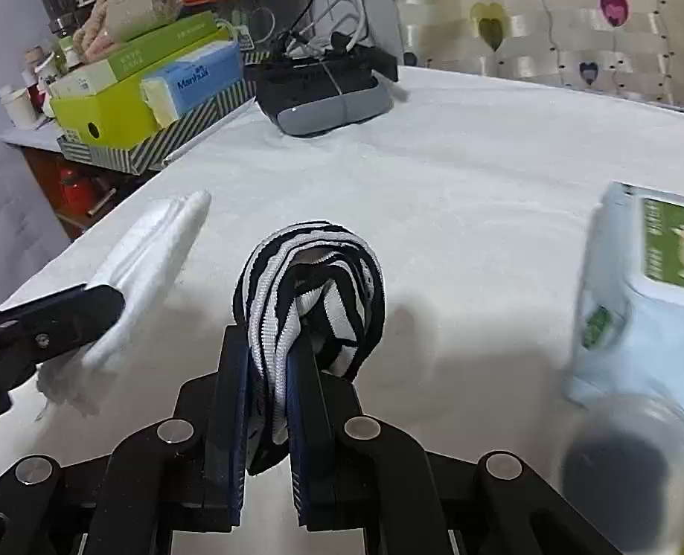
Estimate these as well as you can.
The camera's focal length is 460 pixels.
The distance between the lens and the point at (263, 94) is 18.4 inches.
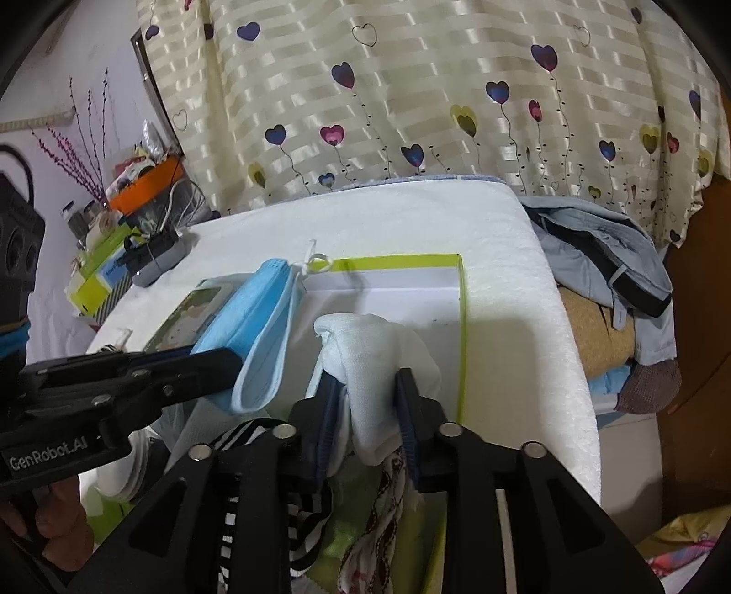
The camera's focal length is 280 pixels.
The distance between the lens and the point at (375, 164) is 23.0 inches.
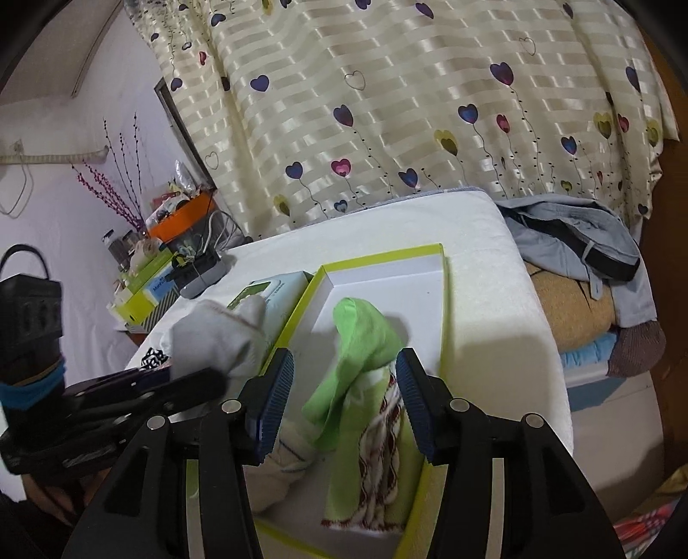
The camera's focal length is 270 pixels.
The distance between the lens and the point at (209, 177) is 33.9 inches.
